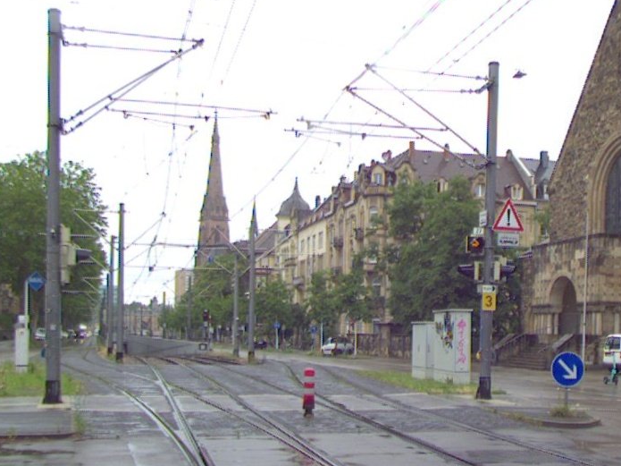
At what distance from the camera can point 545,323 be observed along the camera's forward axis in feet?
165

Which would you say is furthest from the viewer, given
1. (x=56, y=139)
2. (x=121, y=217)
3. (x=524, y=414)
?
(x=121, y=217)

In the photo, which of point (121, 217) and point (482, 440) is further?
point (121, 217)

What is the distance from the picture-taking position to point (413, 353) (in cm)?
2867

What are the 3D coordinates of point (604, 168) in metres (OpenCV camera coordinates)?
(17.42, -3.64, 52.35)

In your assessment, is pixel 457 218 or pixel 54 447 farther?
pixel 457 218

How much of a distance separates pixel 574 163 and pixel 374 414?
4252 cm

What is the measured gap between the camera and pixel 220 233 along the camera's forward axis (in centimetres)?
4946

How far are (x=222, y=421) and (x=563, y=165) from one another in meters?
45.7

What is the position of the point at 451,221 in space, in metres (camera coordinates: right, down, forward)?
(9.49, -0.67, 59.21)

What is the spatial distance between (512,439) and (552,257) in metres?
39.0

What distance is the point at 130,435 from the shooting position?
12.7m

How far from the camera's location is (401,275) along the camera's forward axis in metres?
63.5

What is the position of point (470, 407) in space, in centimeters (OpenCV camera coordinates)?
(323, 336, 1743)

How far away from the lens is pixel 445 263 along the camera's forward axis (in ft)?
192

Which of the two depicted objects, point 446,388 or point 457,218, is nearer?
point 446,388

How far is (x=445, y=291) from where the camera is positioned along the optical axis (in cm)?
5783

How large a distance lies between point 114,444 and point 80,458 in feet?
3.85

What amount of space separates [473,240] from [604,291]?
27437 millimetres

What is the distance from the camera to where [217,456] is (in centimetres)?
1045

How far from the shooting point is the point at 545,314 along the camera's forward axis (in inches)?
1989

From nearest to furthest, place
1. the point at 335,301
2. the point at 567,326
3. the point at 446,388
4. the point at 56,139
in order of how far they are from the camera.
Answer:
the point at 56,139
the point at 446,388
the point at 567,326
the point at 335,301

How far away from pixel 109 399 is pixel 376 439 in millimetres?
8691
